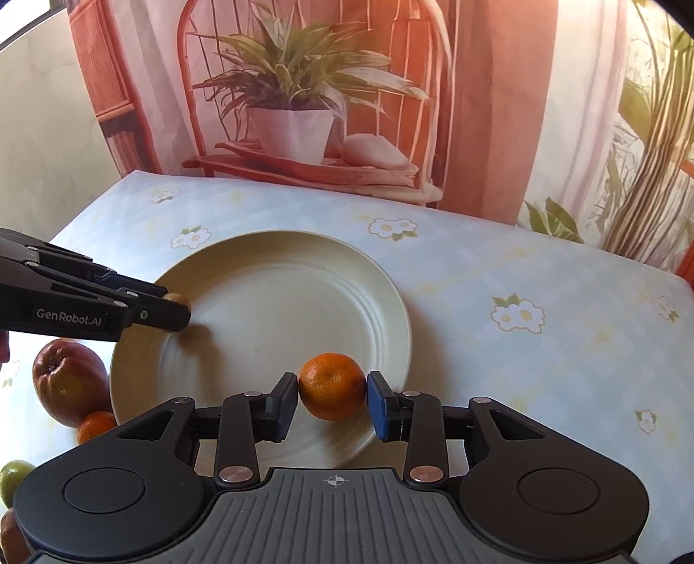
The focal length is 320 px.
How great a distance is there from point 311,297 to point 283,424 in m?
0.14

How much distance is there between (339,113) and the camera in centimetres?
36.0

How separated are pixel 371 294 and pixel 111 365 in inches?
7.09

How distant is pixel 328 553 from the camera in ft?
0.13

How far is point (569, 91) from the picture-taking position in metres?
0.22

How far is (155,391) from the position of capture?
0.19 m

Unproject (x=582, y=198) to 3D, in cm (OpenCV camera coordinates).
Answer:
(31.9, -13.4, 30.6)

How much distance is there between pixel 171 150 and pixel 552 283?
63.4cm

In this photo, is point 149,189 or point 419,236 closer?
point 419,236

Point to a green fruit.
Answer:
(13, 477)

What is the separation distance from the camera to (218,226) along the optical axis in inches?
12.40

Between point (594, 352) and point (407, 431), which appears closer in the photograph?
point (407, 431)

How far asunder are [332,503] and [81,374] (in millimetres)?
190

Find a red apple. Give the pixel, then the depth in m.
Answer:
[70,378], 0.149 m

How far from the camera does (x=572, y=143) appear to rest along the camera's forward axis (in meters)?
0.27

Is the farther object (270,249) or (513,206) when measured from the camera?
(513,206)

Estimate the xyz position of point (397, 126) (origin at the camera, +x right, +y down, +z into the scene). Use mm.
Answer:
(79, -215, 347)

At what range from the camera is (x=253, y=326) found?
220mm

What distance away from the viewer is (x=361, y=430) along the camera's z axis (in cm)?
14.6
